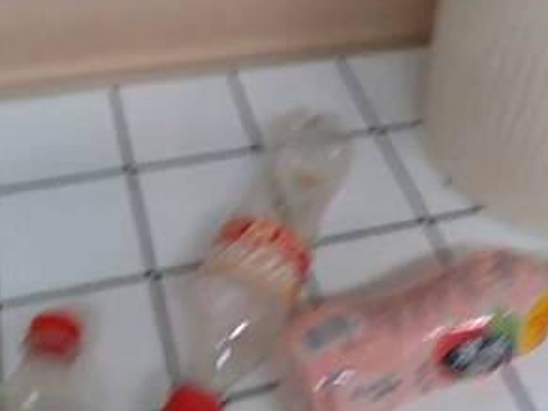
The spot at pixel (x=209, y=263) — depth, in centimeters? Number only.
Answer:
45.0
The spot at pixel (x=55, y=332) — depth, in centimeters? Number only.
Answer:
42.5
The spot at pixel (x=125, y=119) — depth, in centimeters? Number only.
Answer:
60.2
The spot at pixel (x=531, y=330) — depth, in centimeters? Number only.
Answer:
42.5
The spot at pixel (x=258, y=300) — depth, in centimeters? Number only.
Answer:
43.0
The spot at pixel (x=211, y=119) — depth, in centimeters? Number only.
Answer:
60.6
